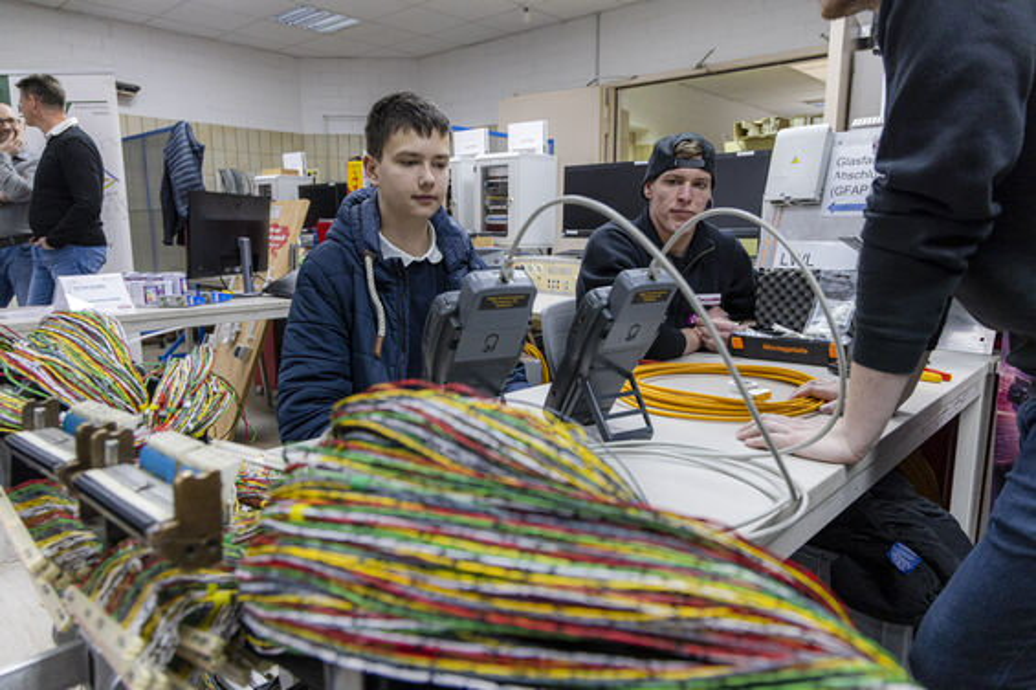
**In this picture, how far from the camera is the computer monitor at (224, 233)?**
approx. 3.79 m

**In this picture, how far from the camera is the person in black clothing at (63, 191)?**
approx. 3.88 m

**In this picture, how far from the camera is the handheld measuring device at (609, 349)?**
approx. 1.38 m

**In this picture, how far from the camera is point (985, 107)?**
approx. 1.11 m

**In this picture, how far from the camera is point (967, 125)?**
approx. 1.12 m

